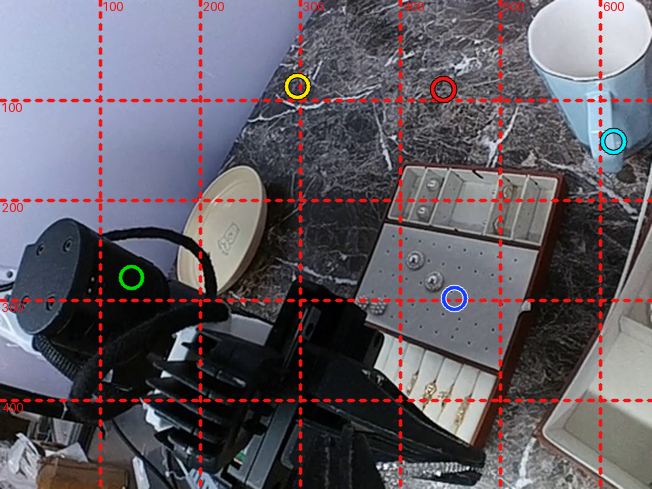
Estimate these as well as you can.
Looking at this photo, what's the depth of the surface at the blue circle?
roughly 30.2 centimeters

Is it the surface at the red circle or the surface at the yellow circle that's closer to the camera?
the surface at the red circle

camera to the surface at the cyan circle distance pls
roughly 18.6 centimeters

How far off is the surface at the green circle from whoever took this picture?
roughly 18.0 centimeters

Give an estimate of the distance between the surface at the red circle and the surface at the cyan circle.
roughly 25.7 centimeters

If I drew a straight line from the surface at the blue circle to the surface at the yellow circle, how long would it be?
roughly 45.6 centimeters

